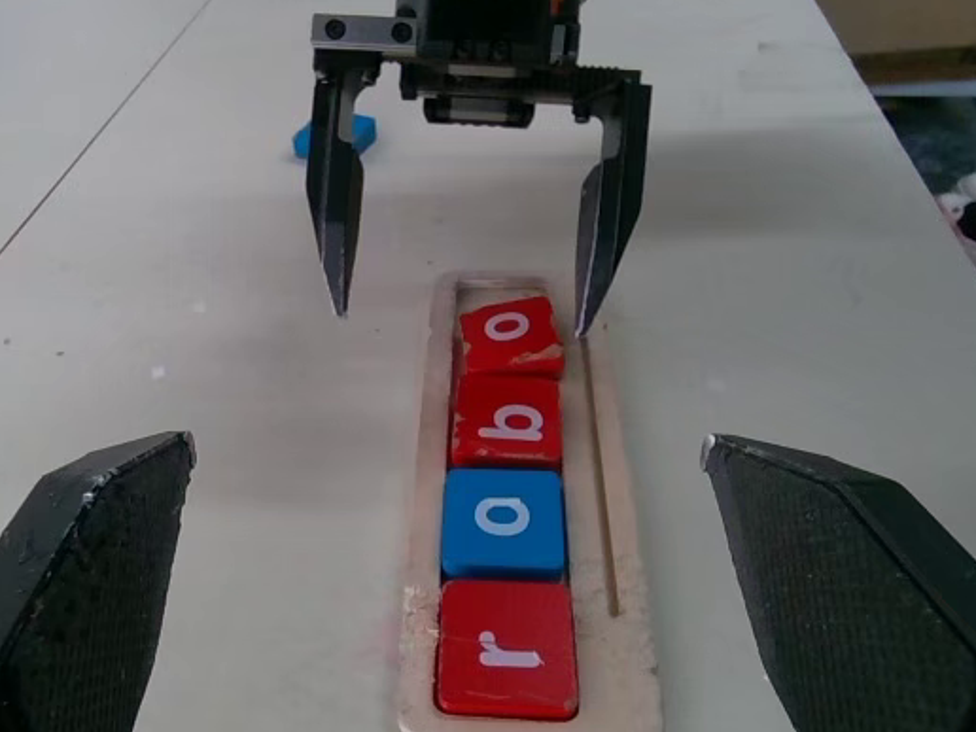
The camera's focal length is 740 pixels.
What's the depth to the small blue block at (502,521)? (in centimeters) About 19.6cm.
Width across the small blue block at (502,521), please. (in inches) Probably around 1.2in.
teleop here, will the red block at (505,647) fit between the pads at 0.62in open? No
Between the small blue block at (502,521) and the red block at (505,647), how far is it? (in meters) That's roughly 0.035m.
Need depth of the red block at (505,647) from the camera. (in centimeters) 17.3cm or so.
